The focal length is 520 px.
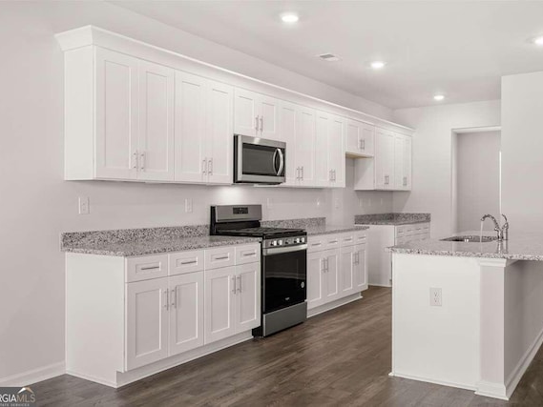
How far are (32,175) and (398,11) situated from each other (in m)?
2.97

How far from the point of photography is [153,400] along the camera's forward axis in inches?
124

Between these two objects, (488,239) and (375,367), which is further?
(488,239)

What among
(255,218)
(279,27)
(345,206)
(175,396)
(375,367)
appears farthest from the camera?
(345,206)

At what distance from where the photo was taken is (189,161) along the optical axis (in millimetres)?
4205

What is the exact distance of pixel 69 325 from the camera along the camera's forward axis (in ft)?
12.1

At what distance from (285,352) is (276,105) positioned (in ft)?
8.05

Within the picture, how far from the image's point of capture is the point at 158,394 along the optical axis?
3264 millimetres

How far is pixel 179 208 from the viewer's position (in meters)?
4.56

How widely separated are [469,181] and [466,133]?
856mm

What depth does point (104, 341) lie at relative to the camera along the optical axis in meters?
3.44

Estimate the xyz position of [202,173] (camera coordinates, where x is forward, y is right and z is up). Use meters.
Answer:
(4.34, -0.57, 0.25)

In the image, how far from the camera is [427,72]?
19.9 feet

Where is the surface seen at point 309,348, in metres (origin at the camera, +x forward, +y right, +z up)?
(4.26, 0.32, -1.20)

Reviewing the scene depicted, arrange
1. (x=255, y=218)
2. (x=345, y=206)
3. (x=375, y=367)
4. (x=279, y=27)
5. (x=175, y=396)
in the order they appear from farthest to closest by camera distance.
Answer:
(x=345, y=206) > (x=255, y=218) > (x=279, y=27) > (x=375, y=367) > (x=175, y=396)

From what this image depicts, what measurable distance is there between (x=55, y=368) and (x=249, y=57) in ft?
11.3

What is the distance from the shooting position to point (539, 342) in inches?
170

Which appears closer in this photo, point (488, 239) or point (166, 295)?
point (166, 295)

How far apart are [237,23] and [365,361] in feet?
9.61

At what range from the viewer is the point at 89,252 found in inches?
138

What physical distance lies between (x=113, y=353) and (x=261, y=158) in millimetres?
2293

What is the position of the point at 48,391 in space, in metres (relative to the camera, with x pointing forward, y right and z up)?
(3.32, -1.42, -1.20)

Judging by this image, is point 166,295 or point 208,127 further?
point 208,127
